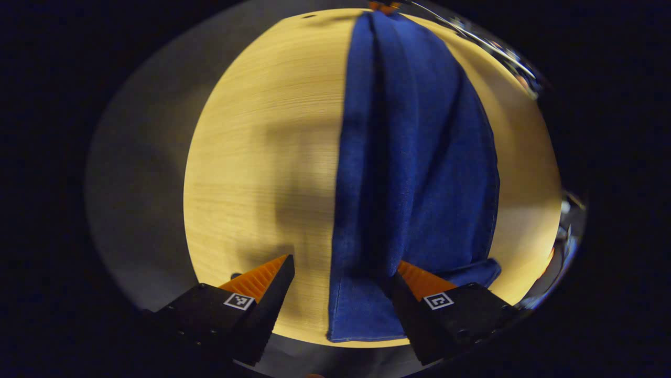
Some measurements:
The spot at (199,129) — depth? 163mm
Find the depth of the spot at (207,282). 162mm
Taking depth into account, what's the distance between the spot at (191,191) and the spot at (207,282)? 156mm
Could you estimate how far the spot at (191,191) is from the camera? 162mm
